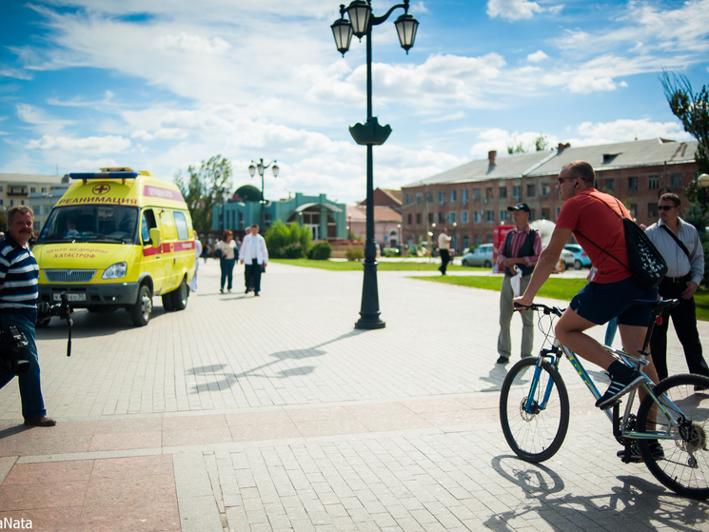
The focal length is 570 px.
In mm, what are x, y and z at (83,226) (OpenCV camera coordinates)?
(-4979, -717, 10559)

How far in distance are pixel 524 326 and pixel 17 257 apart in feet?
17.8

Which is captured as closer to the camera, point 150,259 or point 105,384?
point 105,384

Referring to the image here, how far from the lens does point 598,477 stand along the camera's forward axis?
3770 millimetres

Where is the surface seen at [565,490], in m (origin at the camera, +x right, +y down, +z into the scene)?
(1.32, 1.40, 3.59)

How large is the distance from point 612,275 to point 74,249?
9.03m

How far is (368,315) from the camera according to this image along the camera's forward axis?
1023 centimetres

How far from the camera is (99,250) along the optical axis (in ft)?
32.7

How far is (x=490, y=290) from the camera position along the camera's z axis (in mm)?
17262

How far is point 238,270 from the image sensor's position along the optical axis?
29.0 meters

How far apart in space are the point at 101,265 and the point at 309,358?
439 cm

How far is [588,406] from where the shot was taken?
17.5ft

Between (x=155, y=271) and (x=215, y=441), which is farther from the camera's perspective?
(x=155, y=271)

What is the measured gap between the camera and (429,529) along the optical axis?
3097 mm

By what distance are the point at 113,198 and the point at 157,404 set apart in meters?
6.43

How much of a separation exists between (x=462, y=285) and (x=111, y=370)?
45.3 feet

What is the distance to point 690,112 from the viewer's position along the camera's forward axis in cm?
2200

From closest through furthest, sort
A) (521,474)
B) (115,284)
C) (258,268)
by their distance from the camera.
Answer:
(521,474) < (115,284) < (258,268)

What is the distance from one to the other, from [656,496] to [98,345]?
7585 mm

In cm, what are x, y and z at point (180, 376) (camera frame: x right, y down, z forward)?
(-201, 128, 664)

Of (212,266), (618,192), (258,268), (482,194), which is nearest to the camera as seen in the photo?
(258,268)

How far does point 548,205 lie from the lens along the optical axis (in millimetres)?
68980

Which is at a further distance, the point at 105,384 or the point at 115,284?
the point at 115,284
